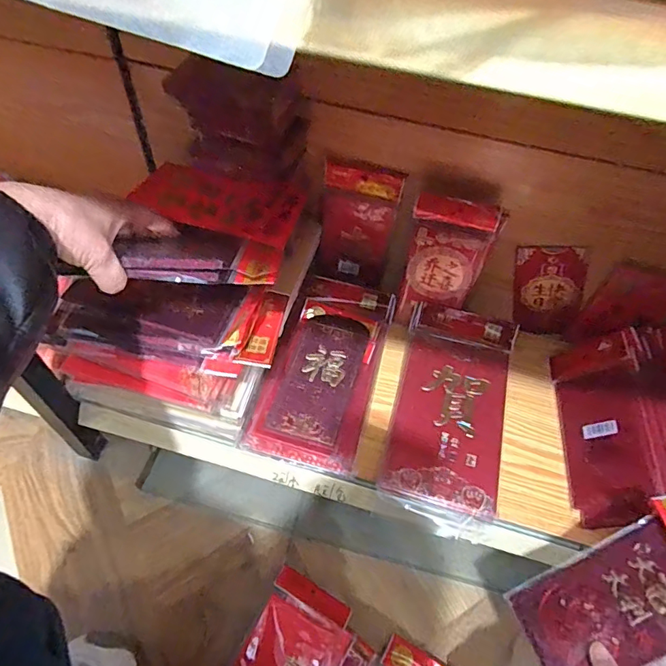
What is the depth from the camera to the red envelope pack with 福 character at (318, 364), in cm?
62.2
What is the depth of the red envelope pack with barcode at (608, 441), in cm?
58.0
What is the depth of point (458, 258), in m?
0.613
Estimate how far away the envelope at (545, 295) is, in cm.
65.2
